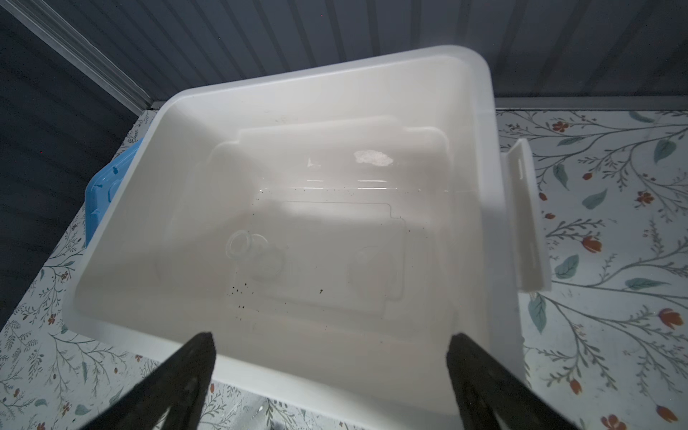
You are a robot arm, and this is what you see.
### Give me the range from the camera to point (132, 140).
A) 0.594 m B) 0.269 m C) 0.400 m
A

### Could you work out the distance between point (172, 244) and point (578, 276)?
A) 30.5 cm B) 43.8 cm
B

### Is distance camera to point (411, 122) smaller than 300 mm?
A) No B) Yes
B

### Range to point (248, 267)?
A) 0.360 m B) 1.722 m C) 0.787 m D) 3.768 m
A

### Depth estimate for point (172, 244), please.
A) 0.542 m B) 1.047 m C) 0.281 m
C

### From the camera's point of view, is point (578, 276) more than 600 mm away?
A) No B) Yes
A

